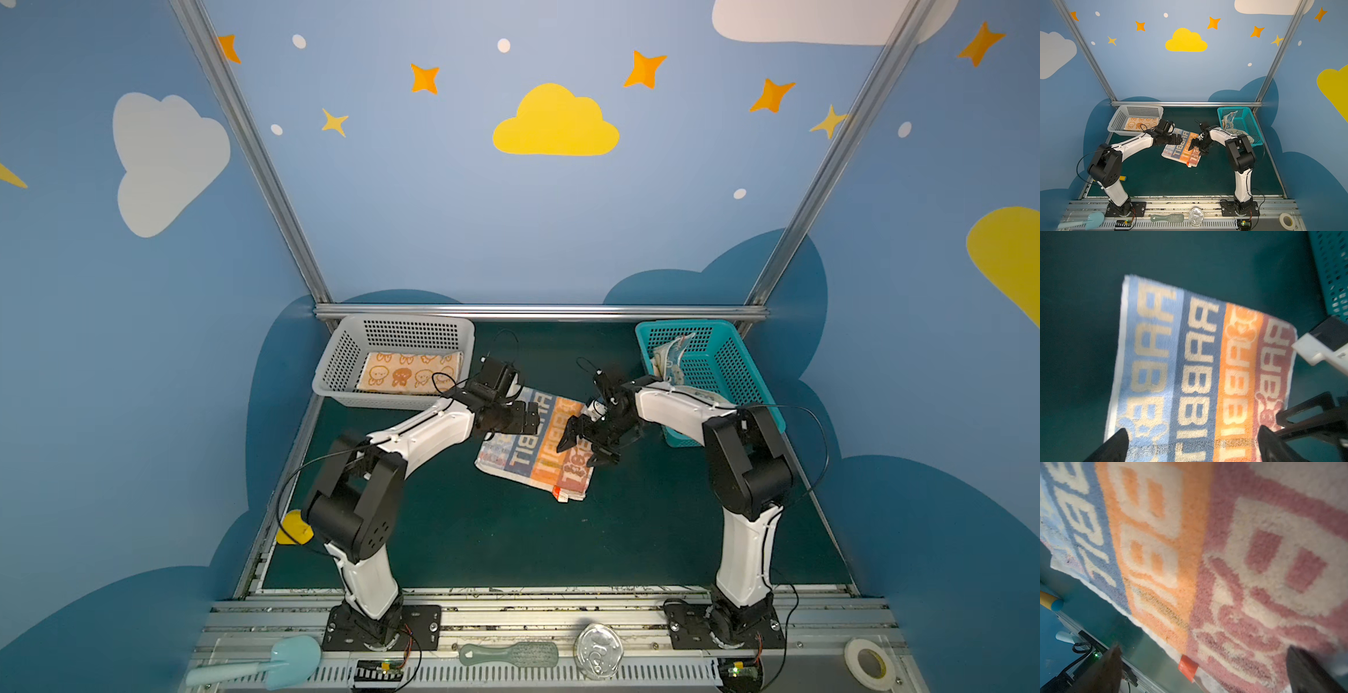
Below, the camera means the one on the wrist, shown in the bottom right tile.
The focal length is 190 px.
What is the two-direction offset between the gripper axis and the small orange tag at (1188, 665)? In centimeters, please.
0.8 centimetres to the left, then 6.9 centimetres down
In the direction the gripper is pointing, how far off is the small orange tag at (1188, 665)? In centimeters, please.
Around 4.3 centimetres
